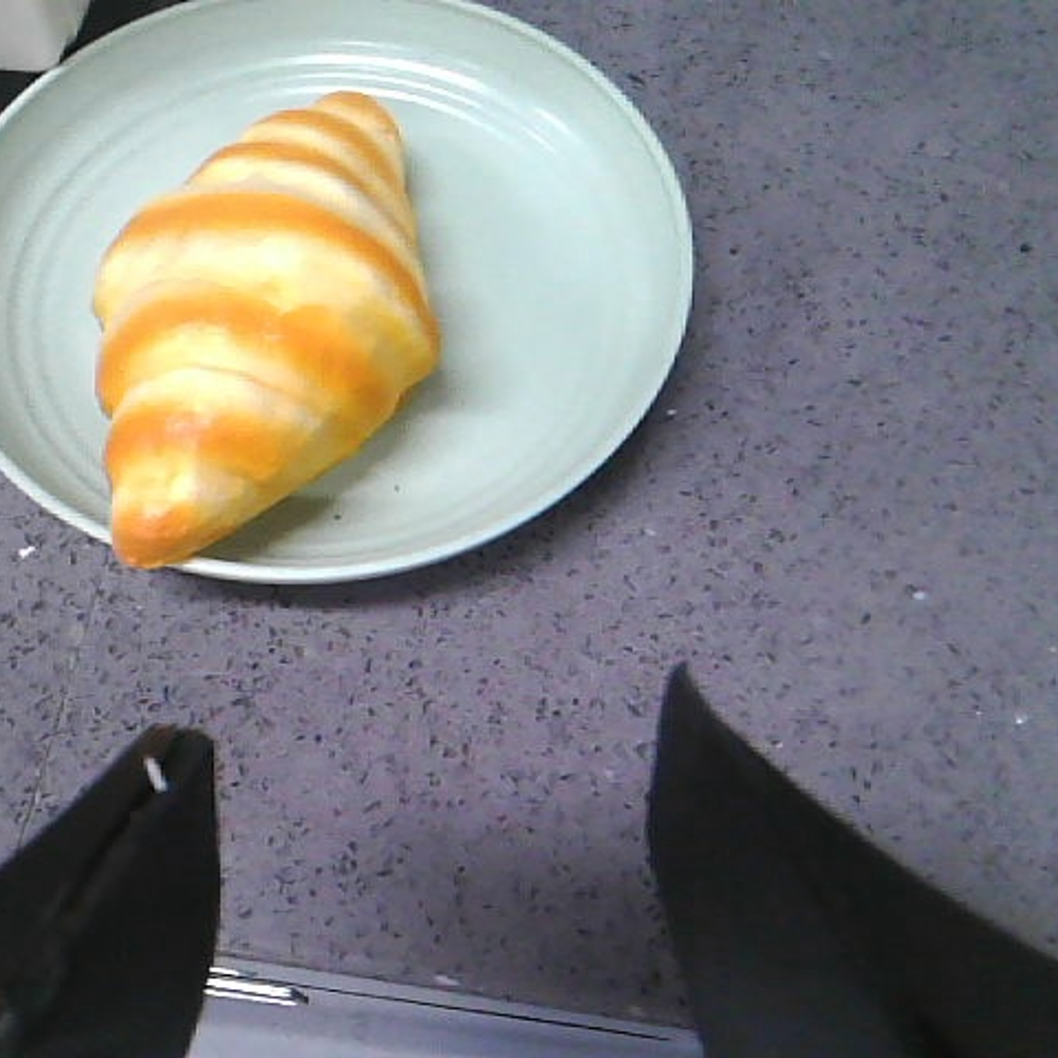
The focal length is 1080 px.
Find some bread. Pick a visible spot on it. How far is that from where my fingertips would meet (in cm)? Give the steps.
Where the fingertips would meet: at (433, 801), depth: about 11.7 cm
Bread: at (263, 307), depth: about 23.7 cm
Ahead = object depth - fingertip depth = 23.7 - 11.7 = 12.0 cm
Right of the fingertips: about -3.4 cm
Down from the fingertips: about -7.5 cm
Total distance = sqrt(ahead^2 + right^2 + down^2) = sqrt(12.0^2 + (-3.4)^2 + (-7.5)^2) = 14.6 cm
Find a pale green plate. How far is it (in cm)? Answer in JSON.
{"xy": [547, 192], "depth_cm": 31.9}
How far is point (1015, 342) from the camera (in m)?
0.300
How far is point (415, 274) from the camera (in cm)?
25.6
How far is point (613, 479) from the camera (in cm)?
28.3
